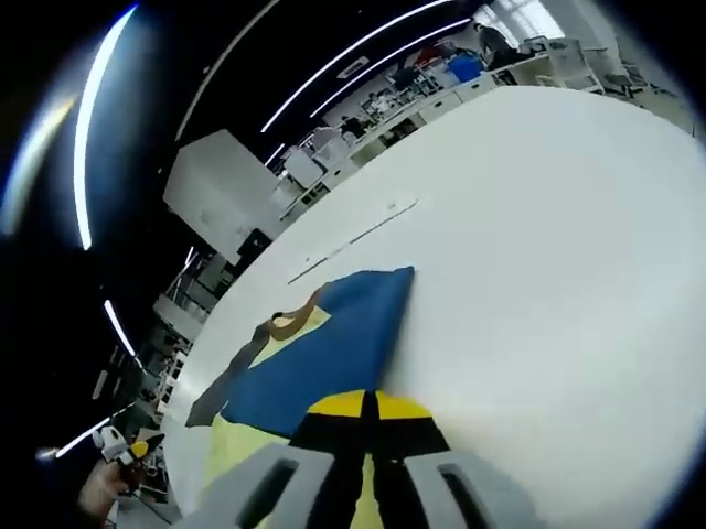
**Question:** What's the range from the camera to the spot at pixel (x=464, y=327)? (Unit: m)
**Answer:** 0.140 m.

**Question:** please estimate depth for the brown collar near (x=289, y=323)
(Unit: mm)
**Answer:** 305 mm.

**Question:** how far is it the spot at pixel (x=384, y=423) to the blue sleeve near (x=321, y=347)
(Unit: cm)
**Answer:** 13.7 cm.

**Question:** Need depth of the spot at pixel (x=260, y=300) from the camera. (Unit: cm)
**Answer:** 56.8 cm.

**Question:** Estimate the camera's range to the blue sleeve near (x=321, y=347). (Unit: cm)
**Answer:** 20.8 cm.

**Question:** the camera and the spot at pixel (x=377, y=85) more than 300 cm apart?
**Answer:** Yes.

